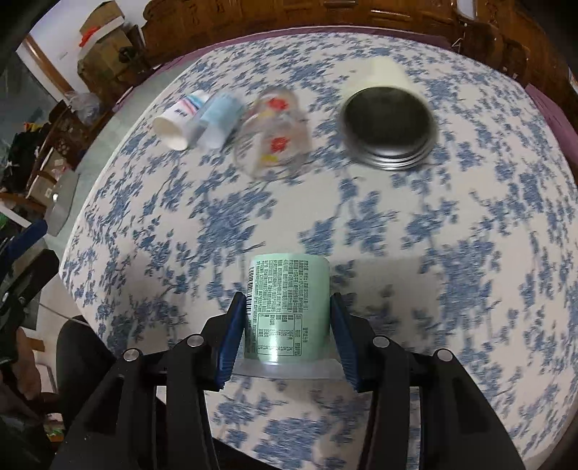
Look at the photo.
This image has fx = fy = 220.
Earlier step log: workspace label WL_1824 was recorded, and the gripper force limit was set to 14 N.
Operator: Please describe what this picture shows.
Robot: A black two-fingered gripper is positioned around a pale green printed cup on a table covered with a blue-and-white floral cloth, with several other containers standing or lying farther back.
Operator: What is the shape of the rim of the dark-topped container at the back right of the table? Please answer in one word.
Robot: Round
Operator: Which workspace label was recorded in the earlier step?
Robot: WL_1824
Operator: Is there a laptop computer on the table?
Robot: No, there is not.
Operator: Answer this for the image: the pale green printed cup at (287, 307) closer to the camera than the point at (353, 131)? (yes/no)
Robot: Yes.
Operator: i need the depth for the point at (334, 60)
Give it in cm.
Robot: It's roughly 30.3 cm from the lens.
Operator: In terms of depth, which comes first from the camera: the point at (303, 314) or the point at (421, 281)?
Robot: The point at (303, 314) is closest.
